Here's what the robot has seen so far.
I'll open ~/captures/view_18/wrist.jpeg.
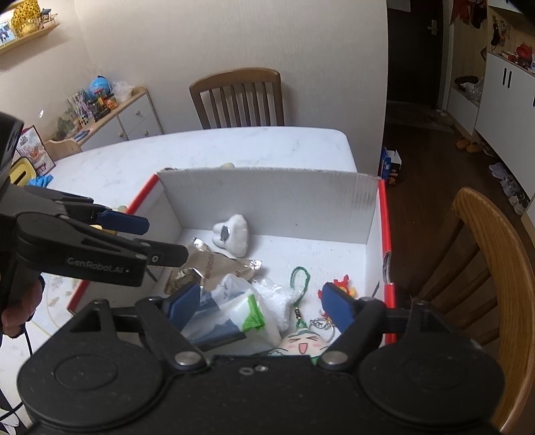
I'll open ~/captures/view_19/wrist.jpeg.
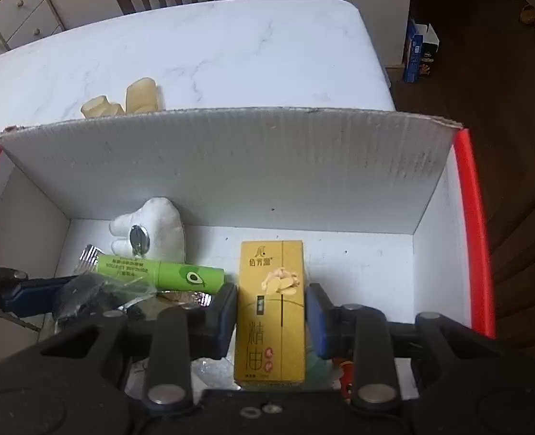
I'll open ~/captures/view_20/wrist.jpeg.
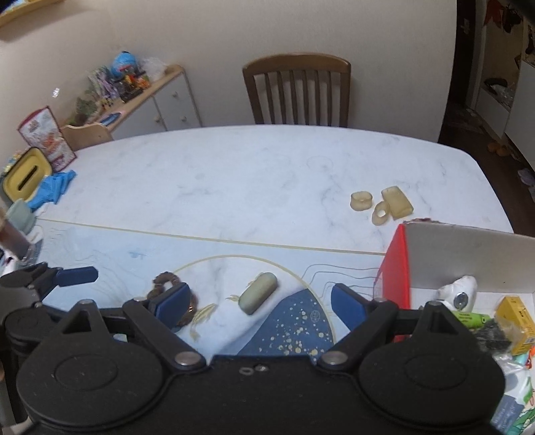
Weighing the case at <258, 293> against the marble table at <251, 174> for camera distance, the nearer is the case.
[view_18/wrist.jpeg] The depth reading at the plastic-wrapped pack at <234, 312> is 20.4 cm.
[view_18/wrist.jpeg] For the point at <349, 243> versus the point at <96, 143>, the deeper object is the point at <96, 143>.
